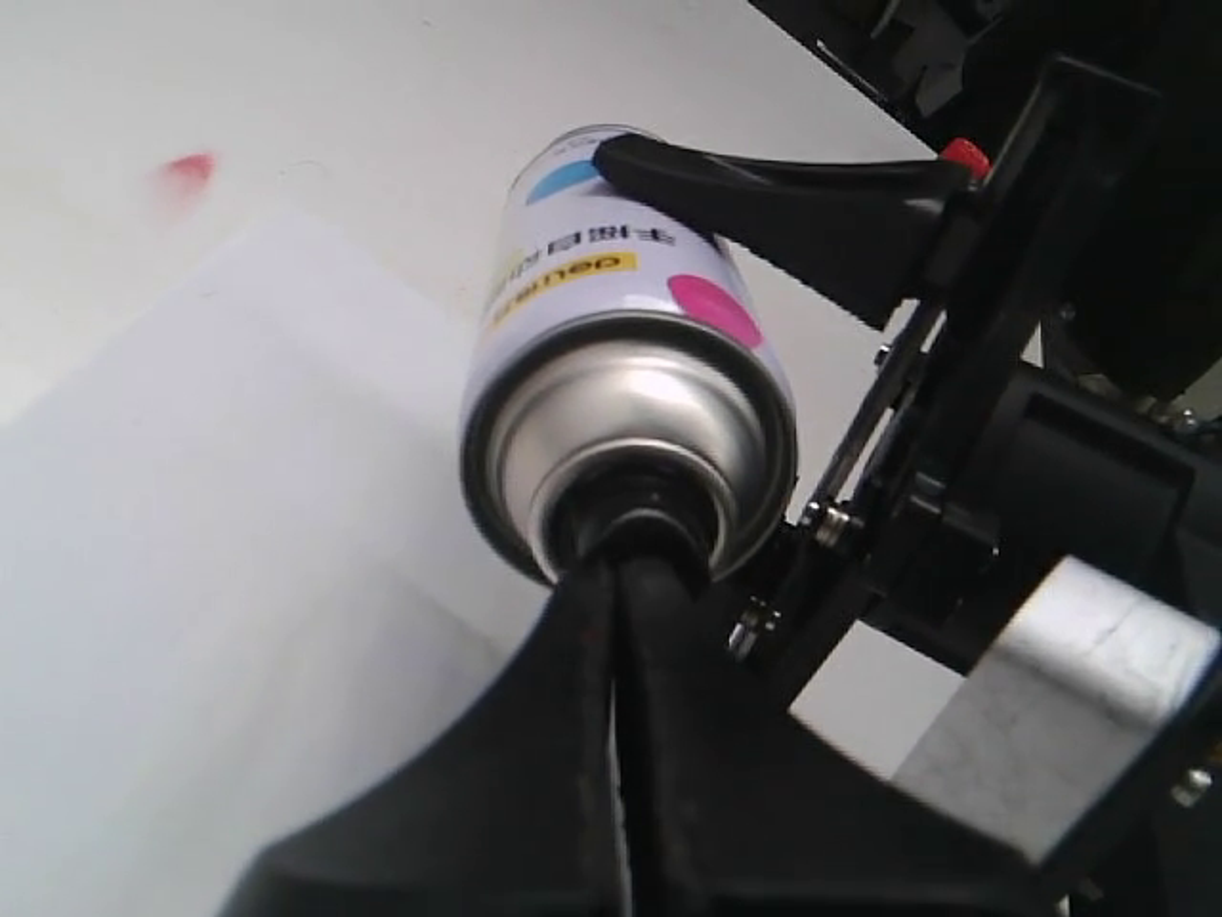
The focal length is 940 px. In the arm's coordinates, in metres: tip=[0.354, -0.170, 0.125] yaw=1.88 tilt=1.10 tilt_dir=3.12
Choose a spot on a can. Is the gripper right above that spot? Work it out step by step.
Can: at (625, 354)
Going straight down, the gripper lands at: (271, 875)
Offset right in the picture ~ -0.003 m
Offset up in the picture ~ 0.048 m
Picture right, in the arm's axes = (cos(yaw), sin(yaw)) = (cos(1.88), sin(1.88)) = (-0.304, 0.953)
Picture up, in the arm's axes = (-sin(yaw), cos(yaw)) = (-0.953, -0.304)
Move = offset right * picture right + offset up * picture up = -0.003 * (-0.304, 0.953) + 0.048 * (-0.953, -0.304) = (-0.045, -0.017) m
New position = tip + move = (0.354, -0.170) + (-0.045, -0.017) = (0.309, -0.187) m
Distance to move = sqrt((-0.045)**2 + (-0.017)**2) = 0.048 m
Lined up (within 0.02 m)? 0.048 >= 0.02, so no
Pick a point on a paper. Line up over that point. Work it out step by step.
Paper: at (256, 600)
Going straight down, the gripper lands at: (271, 875)
Offset right in the picture ~ -0.018 m
Offset up in the picture ~ 0.067 m
Picture right, in the arm's axes = (cos(yaw), sin(yaw)) = (cos(1.88), sin(1.88)) = (-0.304, 0.953)
Picture up, in the arm's axes = (-sin(yaw), cos(yaw)) = (-0.953, -0.304)
Move = offset right * picture right + offset up * picture up = -0.018 * (-0.304, 0.953) + 0.067 * (-0.953, -0.304) = (-0.058, -0.038) m
New position = tip + move = (0.354, -0.170) + (-0.058, -0.038) = (0.296, -0.208) m
Distance to move = sqrt((-0.058)**2 + (-0.038)**2) = 0.069 m
Lined up already (within 0.02 m)? 0.069 >= 0.02, so no
